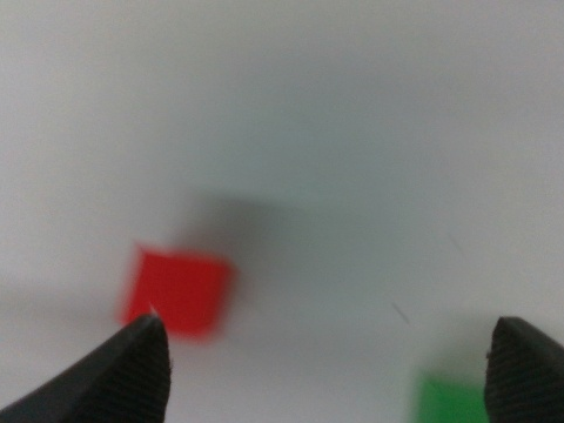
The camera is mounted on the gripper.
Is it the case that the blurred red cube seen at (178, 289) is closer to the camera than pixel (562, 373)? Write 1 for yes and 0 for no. 0
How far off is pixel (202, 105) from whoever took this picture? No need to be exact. 374 mm
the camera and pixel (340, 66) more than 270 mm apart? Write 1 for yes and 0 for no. 1
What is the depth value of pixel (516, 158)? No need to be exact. 362 mm
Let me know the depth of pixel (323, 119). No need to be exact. 371 mm
